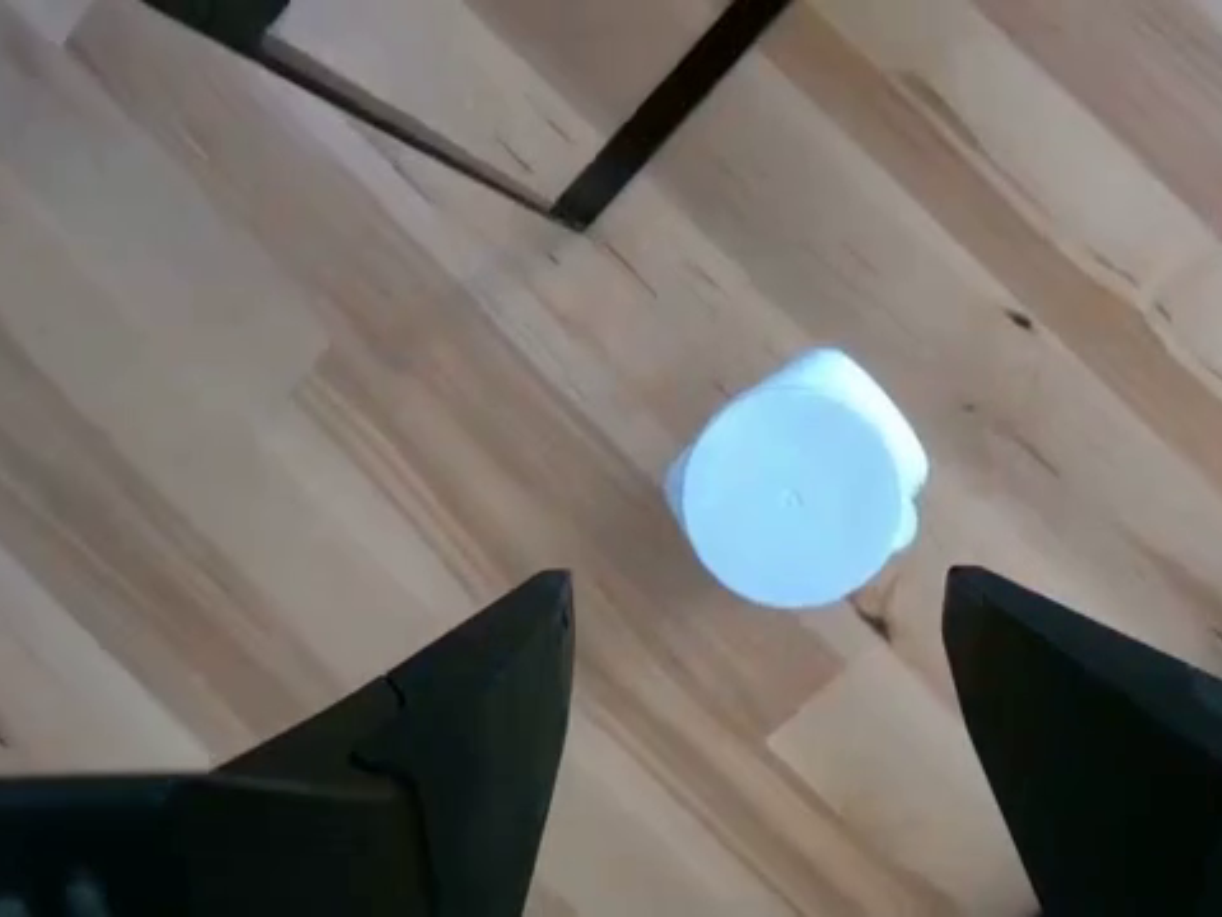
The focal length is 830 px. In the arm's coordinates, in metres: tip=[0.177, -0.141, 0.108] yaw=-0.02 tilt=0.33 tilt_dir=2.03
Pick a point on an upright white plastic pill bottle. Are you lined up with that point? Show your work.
Upright white plastic pill bottle: pixel (798, 480)
Spot straight below the gripper: (786, 552)
Gap right in the image: about 0.002 m
Gap up in the image: about 0.013 m
Image right, in the arm's axes = (cos(yaw), sin(yaw)) = (cos(-0.02), sin(-0.02)) = (1.000, -0.020)
Image up, in the arm's axes = (-sin(yaw), cos(yaw)) = (0.020, 1.000)
Move = gap right * image right + gap up * image up = 0.002 * (1.000, -0.020) + 0.013 * (0.020, 1.000) = (0.002, 0.013) m
New position = tip + move = (0.177, -0.141) + (0.002, 0.013) = (0.179, -0.128) m
Length of the move = sqrt(0.002^2 + 0.013^2) = 0.013 m
Lined up (within 0.02 m)? 0.013 < 0.02, so yes
